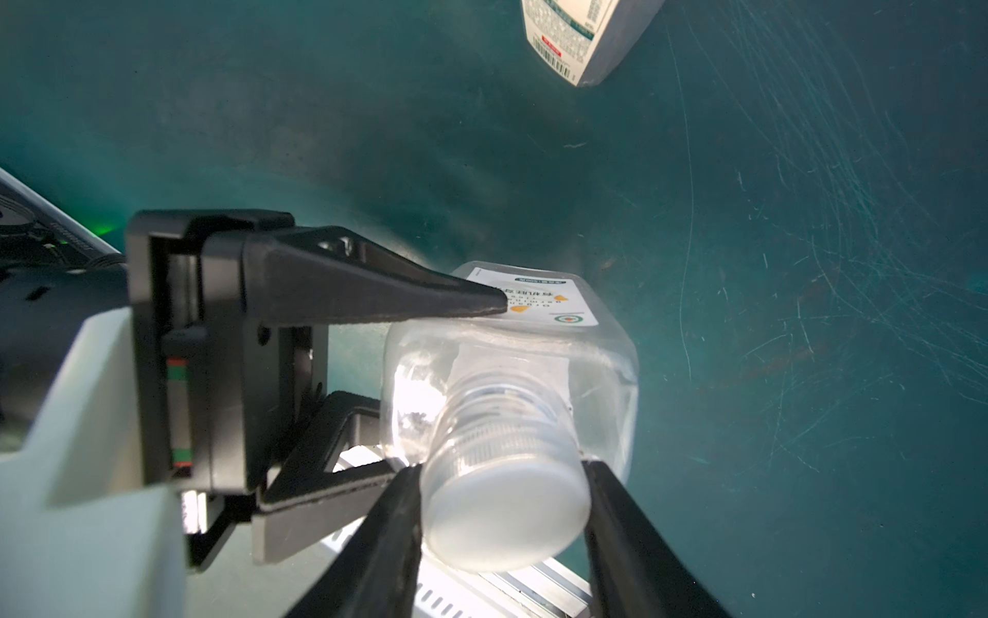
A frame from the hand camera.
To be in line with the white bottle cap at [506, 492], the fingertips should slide 0.2 cm to the right.
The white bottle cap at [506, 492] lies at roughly 7.7 cm from the camera.
